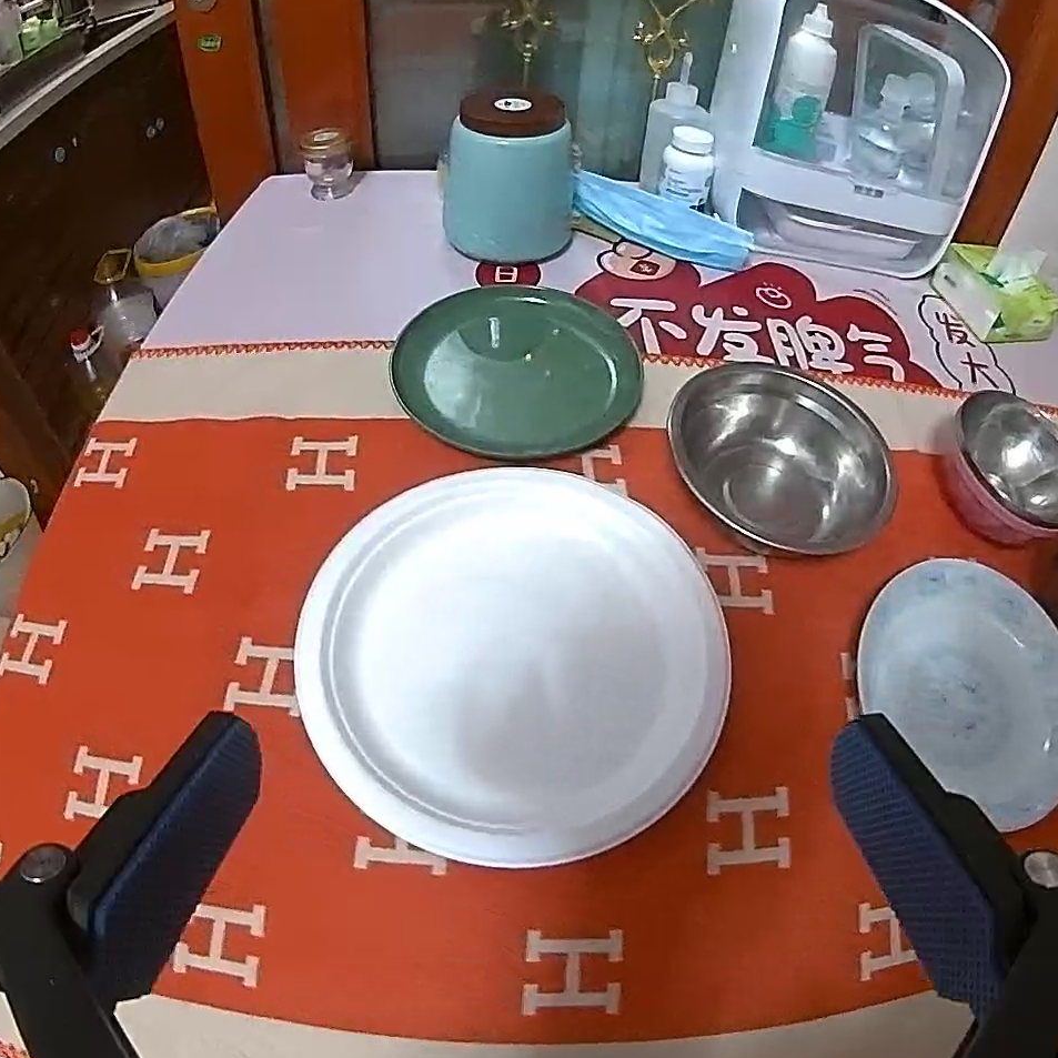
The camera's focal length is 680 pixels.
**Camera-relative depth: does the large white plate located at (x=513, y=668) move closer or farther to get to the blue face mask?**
Farther

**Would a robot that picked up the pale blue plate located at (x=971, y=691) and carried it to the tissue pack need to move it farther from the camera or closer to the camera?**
Farther

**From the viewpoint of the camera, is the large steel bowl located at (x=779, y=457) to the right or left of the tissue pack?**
Left

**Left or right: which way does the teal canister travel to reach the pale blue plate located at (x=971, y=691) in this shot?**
Right

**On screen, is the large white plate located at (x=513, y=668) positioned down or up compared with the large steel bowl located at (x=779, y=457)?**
Down

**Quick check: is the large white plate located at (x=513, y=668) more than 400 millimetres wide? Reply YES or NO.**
NO

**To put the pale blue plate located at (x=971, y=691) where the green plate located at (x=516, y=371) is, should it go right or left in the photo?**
Left

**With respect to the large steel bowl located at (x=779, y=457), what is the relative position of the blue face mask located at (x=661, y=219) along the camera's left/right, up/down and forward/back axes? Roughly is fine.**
Left by 56 millimetres, up by 235 millimetres, forward by 121 millimetres

